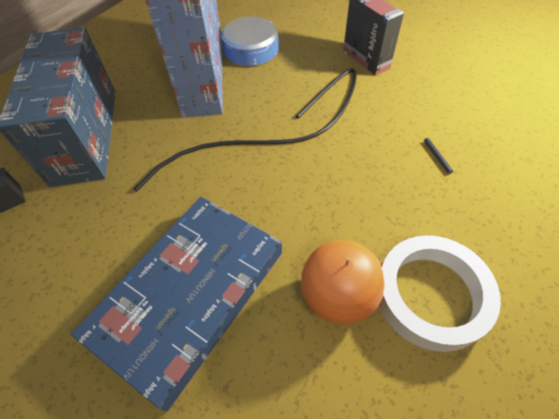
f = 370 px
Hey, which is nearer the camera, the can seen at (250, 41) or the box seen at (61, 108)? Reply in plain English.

Of the box seen at (61, 108) and the can seen at (250, 41), the one nearer the lens is the box.

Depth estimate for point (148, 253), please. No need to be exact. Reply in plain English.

From where the picture was taken, point (148, 253) is about 361 mm away.

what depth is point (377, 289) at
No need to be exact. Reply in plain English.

The z-distance from the camera to point (377, 289) is 305 mm.

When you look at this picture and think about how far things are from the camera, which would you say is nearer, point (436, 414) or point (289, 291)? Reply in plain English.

Looking at point (436, 414) and point (289, 291), the camera sits closer to point (436, 414).

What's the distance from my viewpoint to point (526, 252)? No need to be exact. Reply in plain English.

The distance from the camera to point (526, 252) comes out to 380 mm.

